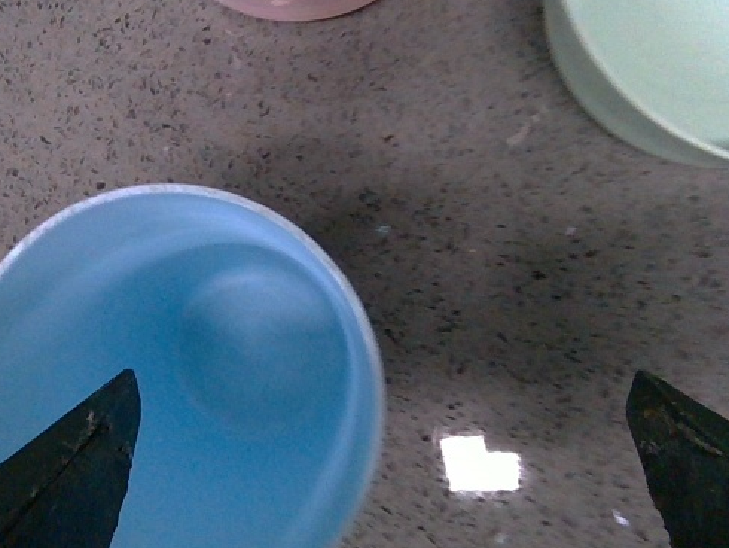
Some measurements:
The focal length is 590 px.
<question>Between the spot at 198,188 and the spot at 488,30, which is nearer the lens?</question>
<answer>the spot at 198,188</answer>
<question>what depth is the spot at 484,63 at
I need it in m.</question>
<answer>0.176 meters</answer>
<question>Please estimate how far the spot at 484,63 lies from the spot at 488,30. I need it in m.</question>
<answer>0.010 meters</answer>
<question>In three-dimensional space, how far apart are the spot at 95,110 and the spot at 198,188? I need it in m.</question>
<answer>0.109 meters</answer>
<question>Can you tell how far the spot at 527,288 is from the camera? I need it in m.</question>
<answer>0.174 meters</answer>
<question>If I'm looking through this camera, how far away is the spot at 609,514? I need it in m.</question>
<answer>0.172 meters</answer>
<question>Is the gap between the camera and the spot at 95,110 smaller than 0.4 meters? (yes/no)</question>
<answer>yes</answer>
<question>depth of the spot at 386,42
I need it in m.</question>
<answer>0.177 meters</answer>
